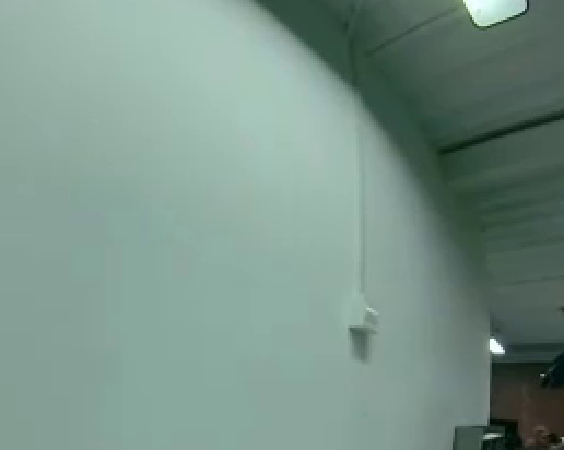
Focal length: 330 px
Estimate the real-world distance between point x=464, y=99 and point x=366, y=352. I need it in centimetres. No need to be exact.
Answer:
152 centimetres.
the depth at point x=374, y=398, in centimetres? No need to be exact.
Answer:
83 centimetres.
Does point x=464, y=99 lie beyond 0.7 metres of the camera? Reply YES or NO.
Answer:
YES.
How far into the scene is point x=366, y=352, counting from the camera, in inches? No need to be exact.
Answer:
34 inches.
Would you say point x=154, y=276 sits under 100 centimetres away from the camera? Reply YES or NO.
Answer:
YES.
